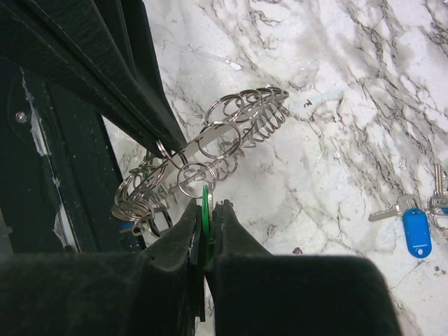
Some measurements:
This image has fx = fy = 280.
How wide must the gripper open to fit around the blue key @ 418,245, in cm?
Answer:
roughly 2.3 cm
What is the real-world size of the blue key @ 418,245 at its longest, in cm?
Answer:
roughly 4.9 cm
